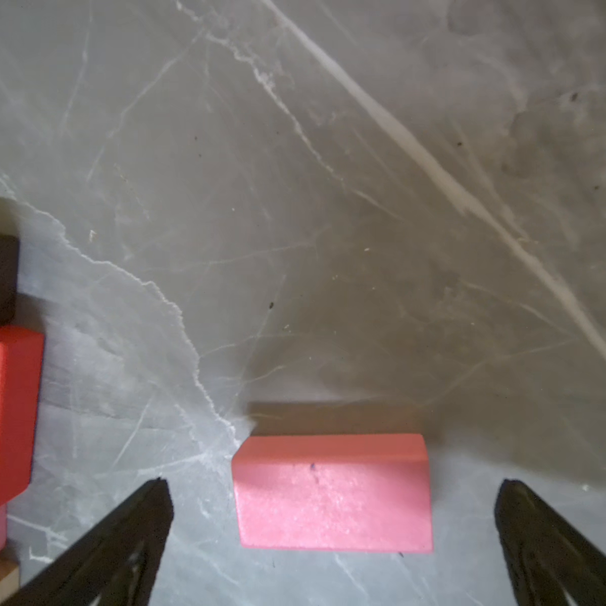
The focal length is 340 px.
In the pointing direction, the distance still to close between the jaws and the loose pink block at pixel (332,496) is 0.6 centimetres.
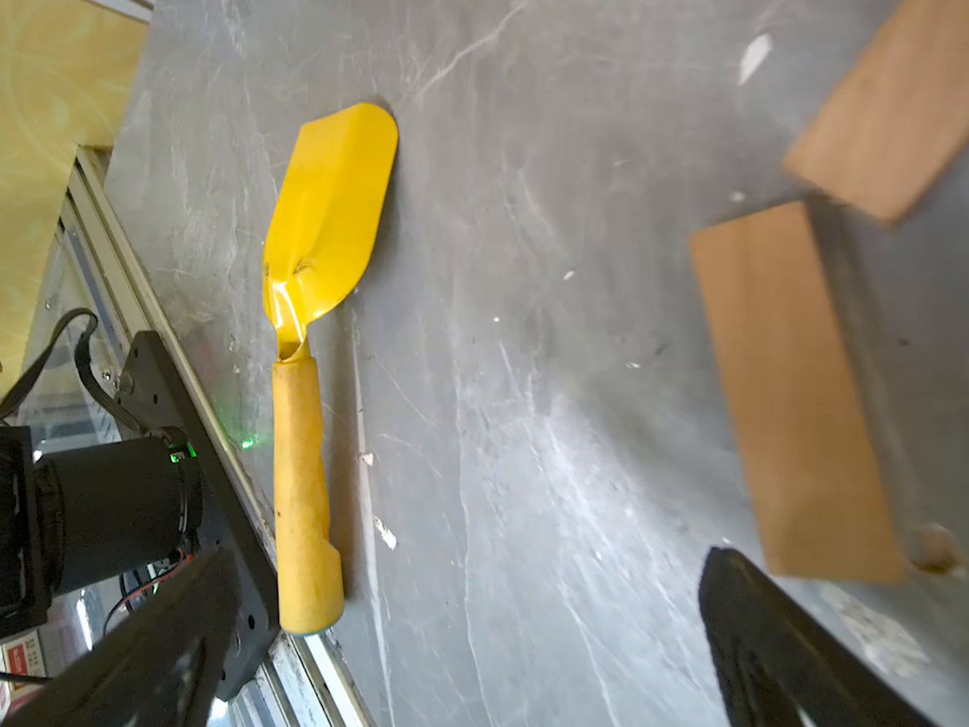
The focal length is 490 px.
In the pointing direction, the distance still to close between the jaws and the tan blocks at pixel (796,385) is 2.5 centimetres.
